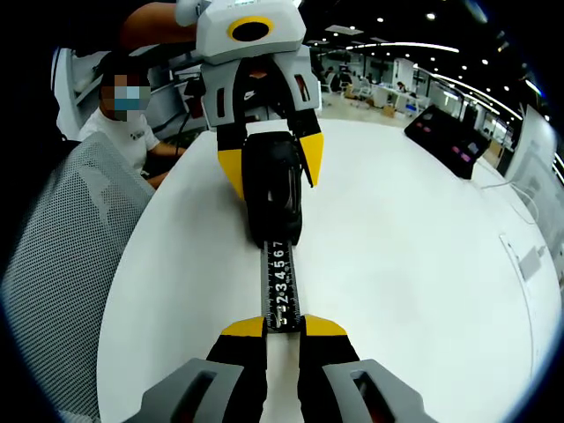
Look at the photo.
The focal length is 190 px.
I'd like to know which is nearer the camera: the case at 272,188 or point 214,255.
The case at 272,188.
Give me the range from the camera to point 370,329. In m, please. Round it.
0.12m.
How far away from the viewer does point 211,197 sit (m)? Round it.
0.24m.
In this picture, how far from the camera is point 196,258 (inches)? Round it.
7in.
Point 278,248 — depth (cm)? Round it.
16cm.
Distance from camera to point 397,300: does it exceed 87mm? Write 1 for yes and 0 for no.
1
